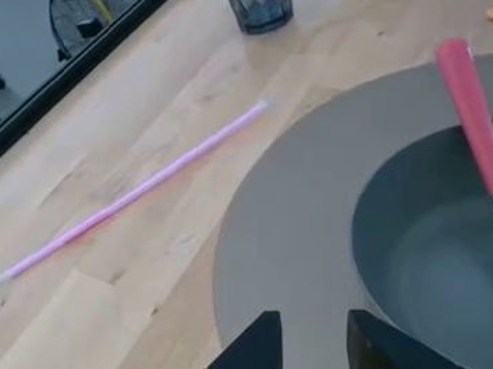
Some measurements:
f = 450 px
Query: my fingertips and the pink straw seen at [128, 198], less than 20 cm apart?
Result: no
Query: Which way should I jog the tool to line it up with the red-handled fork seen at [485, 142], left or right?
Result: Pretty sure it's right.
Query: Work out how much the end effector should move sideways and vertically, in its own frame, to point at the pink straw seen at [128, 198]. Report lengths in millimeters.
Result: You'd move 133 mm to the left and 38 mm down.
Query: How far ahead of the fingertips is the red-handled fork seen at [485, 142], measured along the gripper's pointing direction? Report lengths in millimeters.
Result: Estimated 160 mm.
